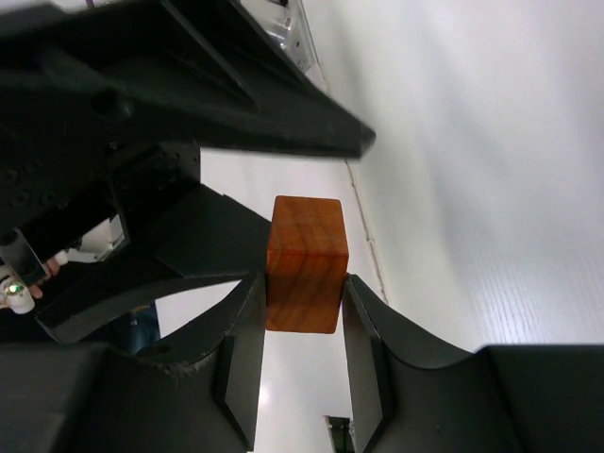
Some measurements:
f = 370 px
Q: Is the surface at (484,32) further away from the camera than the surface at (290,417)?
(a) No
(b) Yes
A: a
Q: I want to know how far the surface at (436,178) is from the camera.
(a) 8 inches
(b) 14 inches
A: b
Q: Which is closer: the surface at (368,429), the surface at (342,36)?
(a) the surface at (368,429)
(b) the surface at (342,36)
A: a
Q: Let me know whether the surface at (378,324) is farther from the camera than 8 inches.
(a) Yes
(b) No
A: b
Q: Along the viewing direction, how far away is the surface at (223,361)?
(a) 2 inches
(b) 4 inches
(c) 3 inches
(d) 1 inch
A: c
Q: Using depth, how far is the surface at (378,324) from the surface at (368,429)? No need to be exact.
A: 1 inch
